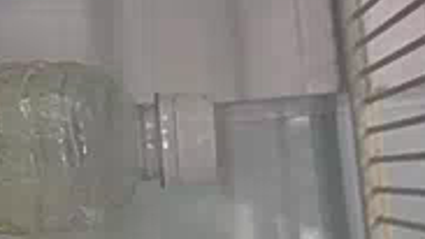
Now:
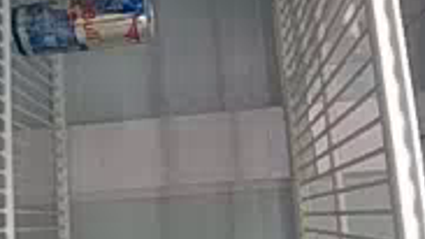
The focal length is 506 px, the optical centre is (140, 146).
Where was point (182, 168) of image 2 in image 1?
[135, 78]
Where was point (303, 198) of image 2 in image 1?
[367, 129]
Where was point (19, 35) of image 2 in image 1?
out of view
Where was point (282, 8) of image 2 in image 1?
out of view
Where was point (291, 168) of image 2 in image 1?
[342, 73]
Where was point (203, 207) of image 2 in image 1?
hidden
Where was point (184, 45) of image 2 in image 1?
out of view
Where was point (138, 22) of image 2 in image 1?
out of view
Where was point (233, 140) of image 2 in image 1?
[232, 23]
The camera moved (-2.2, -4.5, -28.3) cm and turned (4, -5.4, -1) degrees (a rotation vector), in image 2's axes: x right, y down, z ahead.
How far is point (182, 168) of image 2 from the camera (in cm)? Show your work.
In image 1: (135, 78)
Lens distortion: small
Without the rotation = (135, 78) rotated by (-4, 5.4, 1) degrees = (184, 114)
Disparity in y = 114 - 168 = -54 px
Pixels from centre = 114 - 146 = -32 px
Depth = (focal length * move down - pixels from centre * move ahead) / disparity = (506 * (-4.5) - (-32) * (-28.3)) / (-54) = (-2277 - 905.6) / (-54) = -3182.6 / (-54) = 58.9 cm
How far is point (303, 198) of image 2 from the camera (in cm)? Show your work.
In image 1: (367, 129)
Lens distortion: small
Without the rotation = (367, 129) rotated by (-4, 5.4, 1) degrees = (427, 169)
Disparity in x = 427 - 303 = 124 px
Pixels from centre = 427 - 140 = 287 px
Depth = (focal length * move right - pixels from centre * move ahead) / disparity = (506 * (-2.2) - 287 * (-28.3)) / 124 = (-1113.2 - (-8122.1)) / 124 = 7008.9 / 124 = 56.5 cm
